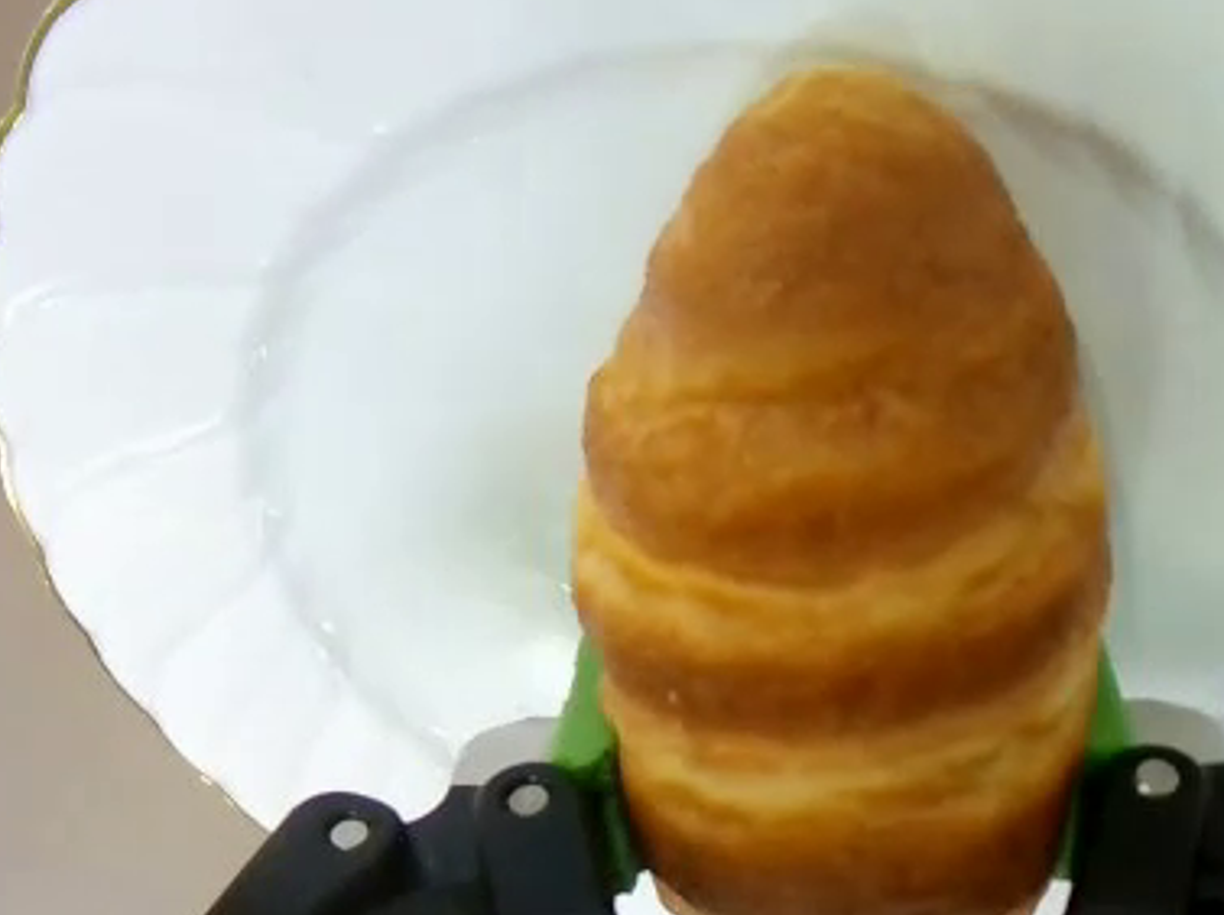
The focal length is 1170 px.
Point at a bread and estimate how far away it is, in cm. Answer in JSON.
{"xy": [845, 559], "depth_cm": 9.5}
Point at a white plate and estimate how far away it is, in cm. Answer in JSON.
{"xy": [378, 89], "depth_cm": 11.4}
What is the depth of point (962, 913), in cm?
10.2
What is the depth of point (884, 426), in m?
0.095
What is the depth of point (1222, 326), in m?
0.121
